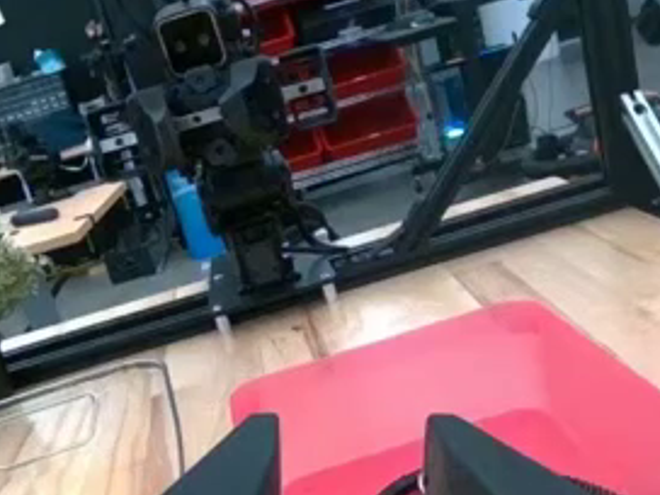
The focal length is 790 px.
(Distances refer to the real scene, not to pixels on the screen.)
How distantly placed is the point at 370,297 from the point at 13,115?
3986 mm

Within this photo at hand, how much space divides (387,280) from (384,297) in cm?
4.5

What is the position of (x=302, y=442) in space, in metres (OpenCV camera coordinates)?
(-0.017, 0.119, 0.472)

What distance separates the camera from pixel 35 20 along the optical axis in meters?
4.542

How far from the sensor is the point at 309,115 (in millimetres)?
614

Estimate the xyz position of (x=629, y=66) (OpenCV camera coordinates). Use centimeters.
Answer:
(28.4, -17.0, 78.1)

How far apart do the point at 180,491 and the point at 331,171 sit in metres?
4.726

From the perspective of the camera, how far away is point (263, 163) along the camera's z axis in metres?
0.731

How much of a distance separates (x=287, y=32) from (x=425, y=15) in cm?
83.2

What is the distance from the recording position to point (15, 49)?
14.892ft

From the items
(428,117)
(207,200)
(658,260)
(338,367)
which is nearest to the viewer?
(338,367)

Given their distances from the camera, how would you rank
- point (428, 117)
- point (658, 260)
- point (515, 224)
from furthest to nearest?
point (428, 117), point (515, 224), point (658, 260)

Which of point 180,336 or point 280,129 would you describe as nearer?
point 280,129

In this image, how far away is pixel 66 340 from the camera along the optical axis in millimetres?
810

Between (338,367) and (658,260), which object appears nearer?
(338,367)

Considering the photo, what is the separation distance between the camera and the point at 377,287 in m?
0.769

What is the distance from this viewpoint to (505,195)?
35.17 inches

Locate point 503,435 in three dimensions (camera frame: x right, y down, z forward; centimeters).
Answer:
(10.3, 11.3, 46.8)

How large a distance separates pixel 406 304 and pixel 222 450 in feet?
2.051

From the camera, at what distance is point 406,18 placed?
15.056 feet

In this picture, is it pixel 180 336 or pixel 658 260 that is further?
pixel 180 336

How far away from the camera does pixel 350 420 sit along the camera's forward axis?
476mm

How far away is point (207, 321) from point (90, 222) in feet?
4.596
